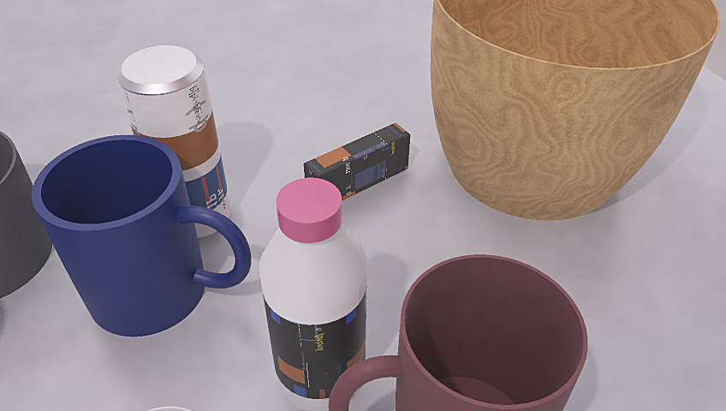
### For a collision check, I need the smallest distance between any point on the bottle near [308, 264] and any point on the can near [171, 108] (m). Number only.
0.11

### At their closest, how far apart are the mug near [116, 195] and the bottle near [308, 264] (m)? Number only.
0.03

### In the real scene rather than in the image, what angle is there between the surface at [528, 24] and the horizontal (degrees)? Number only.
83

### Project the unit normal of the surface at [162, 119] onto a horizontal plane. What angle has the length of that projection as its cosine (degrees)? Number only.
0

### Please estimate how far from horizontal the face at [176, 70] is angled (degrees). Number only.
0

